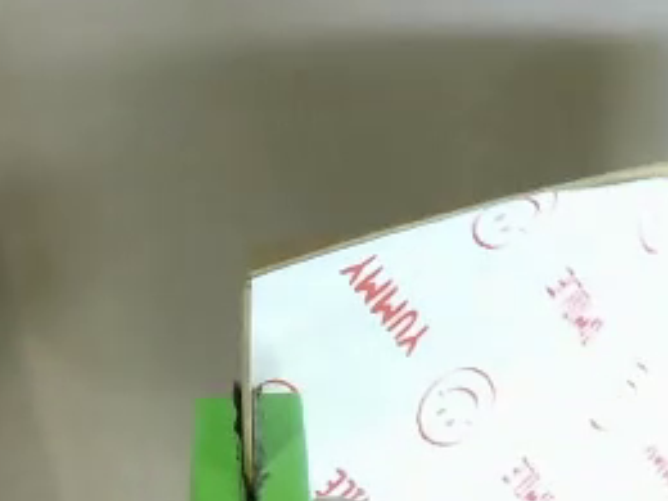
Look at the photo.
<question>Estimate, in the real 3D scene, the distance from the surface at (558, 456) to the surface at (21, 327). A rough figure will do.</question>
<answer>5 inches</answer>
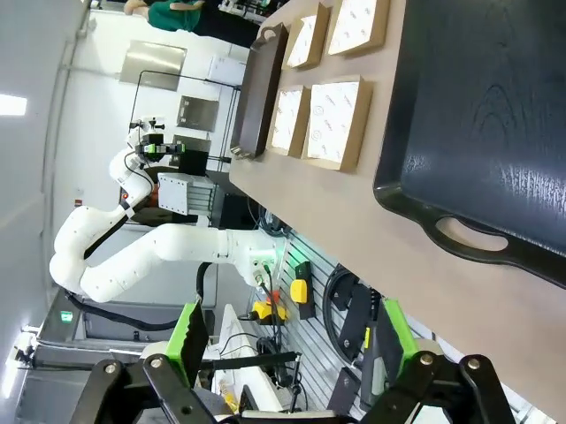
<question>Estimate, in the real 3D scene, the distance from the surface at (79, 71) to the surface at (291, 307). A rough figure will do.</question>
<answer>157 inches</answer>
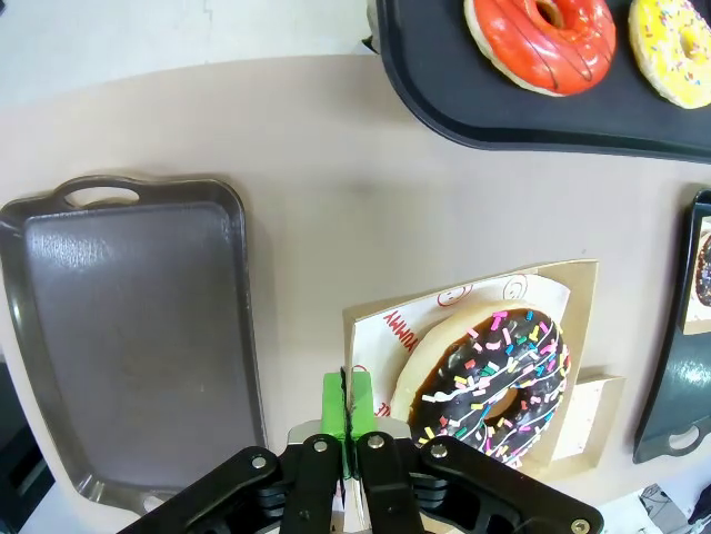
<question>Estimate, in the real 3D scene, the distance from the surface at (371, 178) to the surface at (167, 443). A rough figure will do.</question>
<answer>14 inches</answer>
